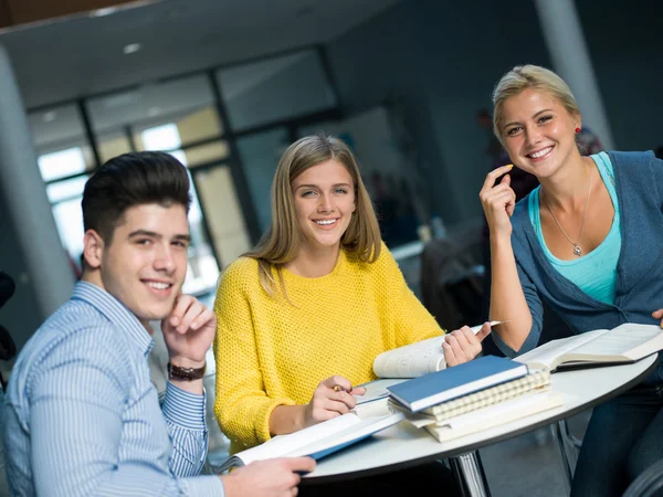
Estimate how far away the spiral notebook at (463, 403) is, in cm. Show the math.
Edges: (389, 407), (550, 379)
Actual size: about 28.7 cm
Size in the image = sqrt((550 - 389)^2 + (407 - 379)^2) = 163 px
Focal length: about 840 px
Distance from the camera = focal length * actual size / size in the image = 840 * 28.7 / 163 = 147.9 cm
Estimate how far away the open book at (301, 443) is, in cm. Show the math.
Edges: (223, 472), (401, 414)
Actual size: about 36.4 cm
Size in the image = sqrt((401 - 223)^2 + (472 - 414)^2) = 187 px
Distance from the camera = focal length * actual size / size in the image = 840 * 36.4 / 187 = 163.5 cm
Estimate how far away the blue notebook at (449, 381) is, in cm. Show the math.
Edges: (398, 402), (518, 361)
Actual size: about 22.7 cm
Size in the image = sqrt((518 - 398)^2 + (402 - 361)^2) = 127 px
Distance from the camera = focal length * actual size / size in the image = 840 * 22.7 / 127 = 150.1 cm
